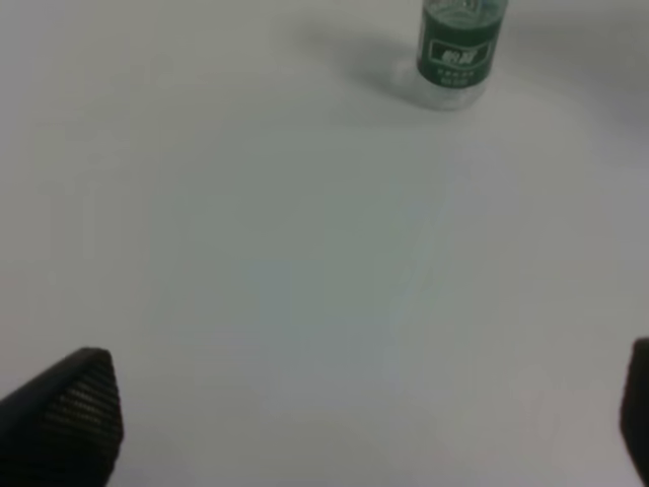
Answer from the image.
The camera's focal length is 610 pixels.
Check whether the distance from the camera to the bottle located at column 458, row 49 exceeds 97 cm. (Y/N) N
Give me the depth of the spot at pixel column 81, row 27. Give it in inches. Looks like 20.9 in.
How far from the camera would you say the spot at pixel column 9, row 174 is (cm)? I'd say 42.8 cm.
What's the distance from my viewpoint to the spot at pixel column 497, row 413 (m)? I'd estimate 0.325 m.
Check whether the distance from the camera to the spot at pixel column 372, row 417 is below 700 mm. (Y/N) Y
